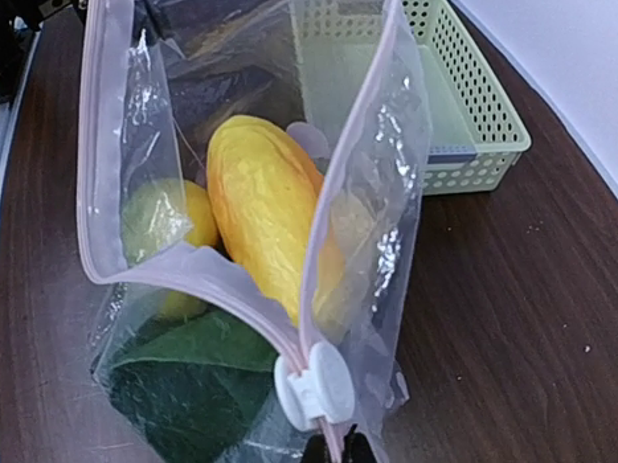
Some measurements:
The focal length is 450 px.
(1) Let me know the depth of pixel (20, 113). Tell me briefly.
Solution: 50.9 centimeters from the camera.
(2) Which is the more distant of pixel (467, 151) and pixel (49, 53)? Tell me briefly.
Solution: It's pixel (49, 53).
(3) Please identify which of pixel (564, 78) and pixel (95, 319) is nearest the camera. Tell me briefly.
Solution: Pixel (95, 319).
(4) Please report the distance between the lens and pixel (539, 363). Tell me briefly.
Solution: Estimated at 35.1 centimeters.
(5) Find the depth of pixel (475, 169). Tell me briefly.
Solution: About 40.6 centimeters.
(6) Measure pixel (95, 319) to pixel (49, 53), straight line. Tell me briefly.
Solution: Looks like 46.5 centimeters.
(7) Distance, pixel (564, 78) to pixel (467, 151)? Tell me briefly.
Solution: Approximately 30.6 centimeters.
